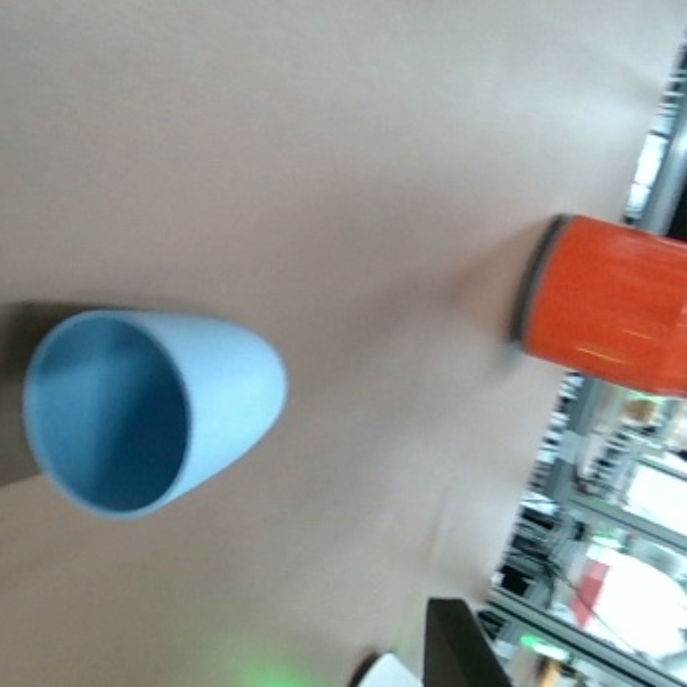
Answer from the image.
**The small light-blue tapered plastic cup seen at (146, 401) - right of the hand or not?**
No

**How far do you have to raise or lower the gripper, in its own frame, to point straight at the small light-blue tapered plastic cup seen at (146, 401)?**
Go 23 millimetres up.

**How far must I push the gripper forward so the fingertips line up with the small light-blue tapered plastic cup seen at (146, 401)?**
181 millimetres along the approach axis.

